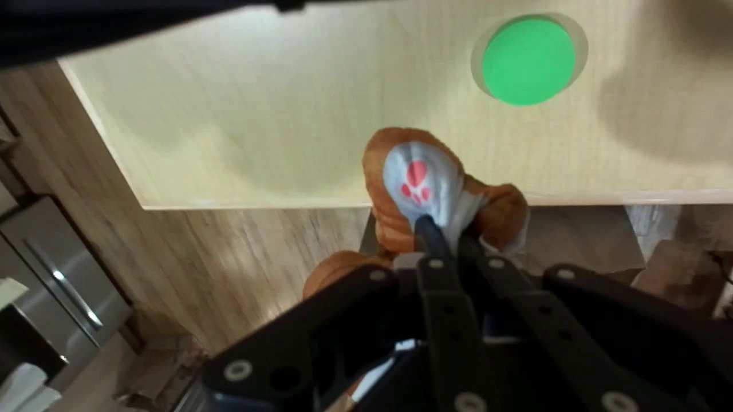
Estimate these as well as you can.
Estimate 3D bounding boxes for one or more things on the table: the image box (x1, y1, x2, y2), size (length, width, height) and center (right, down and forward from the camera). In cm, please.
green round disc: [483, 18, 576, 106], [6.7, 6.3, 1.8], [13.2, -11.8, 34.3] cm

